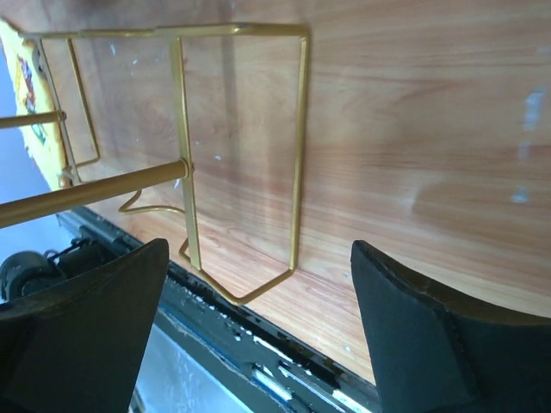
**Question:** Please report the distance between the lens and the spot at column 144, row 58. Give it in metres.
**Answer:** 0.280

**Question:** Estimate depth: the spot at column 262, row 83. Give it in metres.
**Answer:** 0.197

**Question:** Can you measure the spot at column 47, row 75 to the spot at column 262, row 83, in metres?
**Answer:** 0.417

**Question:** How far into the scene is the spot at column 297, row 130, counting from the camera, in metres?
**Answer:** 0.190

